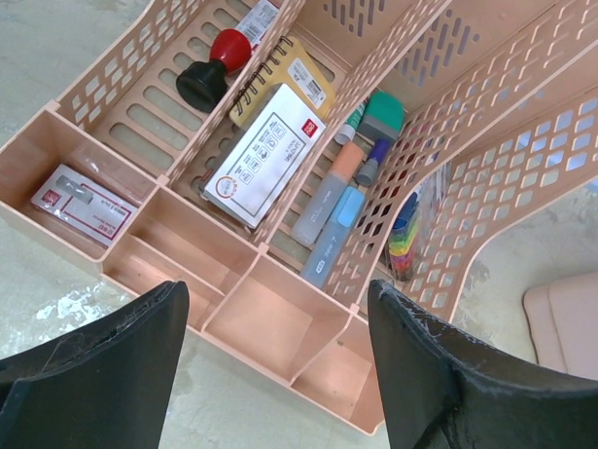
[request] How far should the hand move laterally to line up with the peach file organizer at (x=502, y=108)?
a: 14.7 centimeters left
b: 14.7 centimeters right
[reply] b
